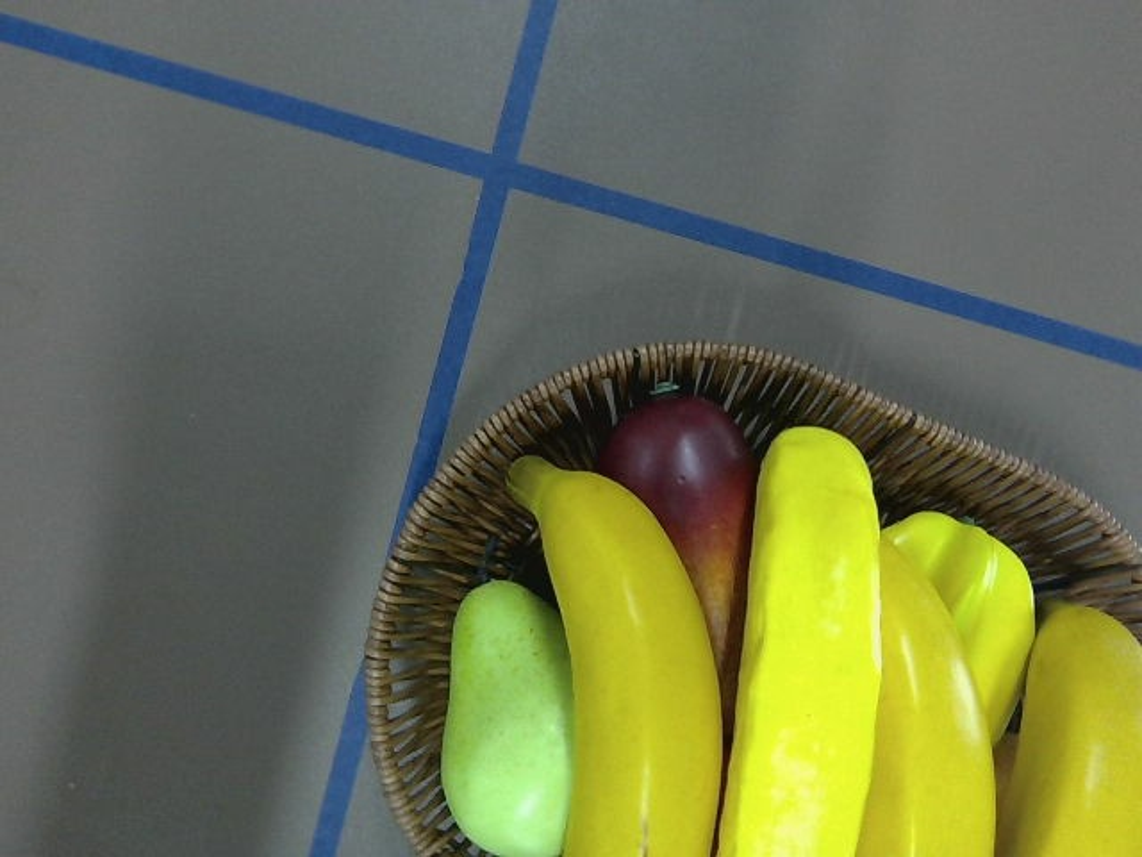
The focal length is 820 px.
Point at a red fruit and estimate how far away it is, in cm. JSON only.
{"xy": [680, 454], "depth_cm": 27.9}
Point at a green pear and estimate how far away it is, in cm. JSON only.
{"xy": [505, 754], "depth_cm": 26.7}
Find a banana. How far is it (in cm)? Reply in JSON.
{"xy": [1073, 793], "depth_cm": 23.6}
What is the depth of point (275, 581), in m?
0.324
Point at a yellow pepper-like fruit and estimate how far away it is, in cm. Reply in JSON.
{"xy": [810, 650], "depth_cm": 22.3}
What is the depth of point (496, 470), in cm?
29.8
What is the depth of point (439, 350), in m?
0.325
